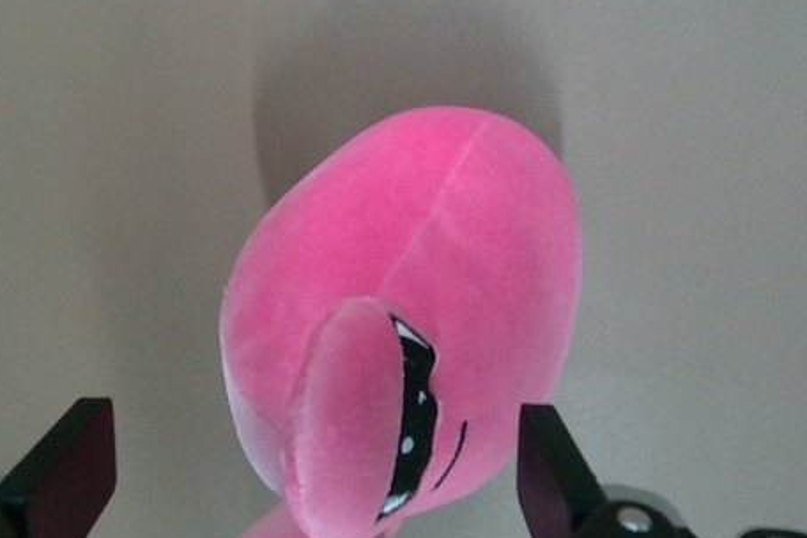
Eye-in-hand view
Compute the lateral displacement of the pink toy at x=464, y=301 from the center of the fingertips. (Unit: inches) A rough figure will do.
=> About 2 inches to the right.
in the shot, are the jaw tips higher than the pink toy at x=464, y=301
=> No.
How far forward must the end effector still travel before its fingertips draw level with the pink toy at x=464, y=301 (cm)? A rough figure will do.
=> I'd say 6 centimeters.
